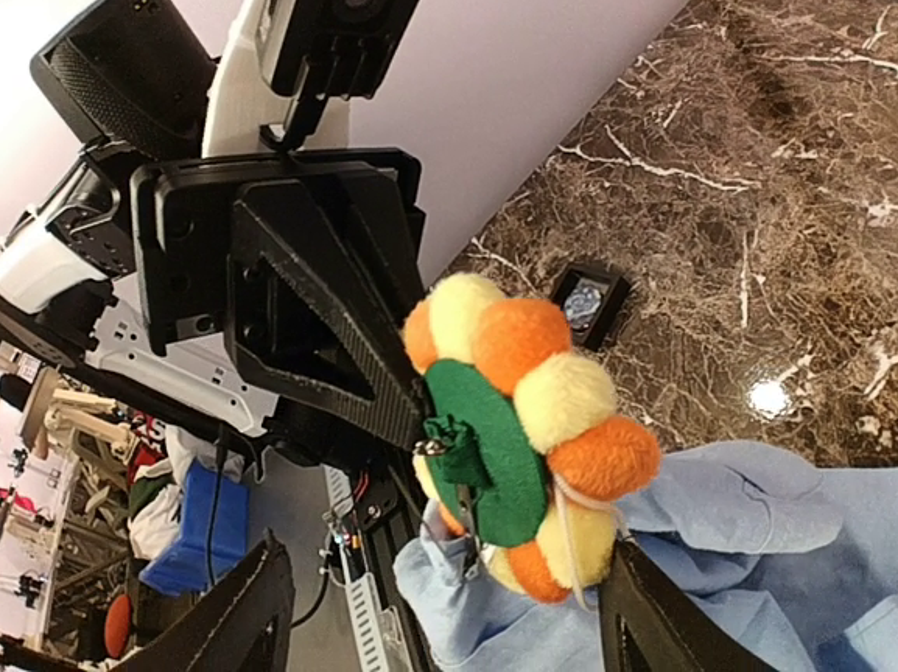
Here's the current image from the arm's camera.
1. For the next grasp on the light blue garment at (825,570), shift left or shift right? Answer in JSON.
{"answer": "right"}
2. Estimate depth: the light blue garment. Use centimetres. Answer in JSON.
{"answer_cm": 22.5}
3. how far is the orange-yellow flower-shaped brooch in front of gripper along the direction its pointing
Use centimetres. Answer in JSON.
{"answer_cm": 1.0}
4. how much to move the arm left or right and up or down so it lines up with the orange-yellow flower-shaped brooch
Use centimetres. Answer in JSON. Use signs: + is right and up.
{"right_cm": 1.4, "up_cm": 2.7}
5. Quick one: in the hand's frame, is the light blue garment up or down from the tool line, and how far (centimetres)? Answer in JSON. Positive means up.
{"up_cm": -14.9}
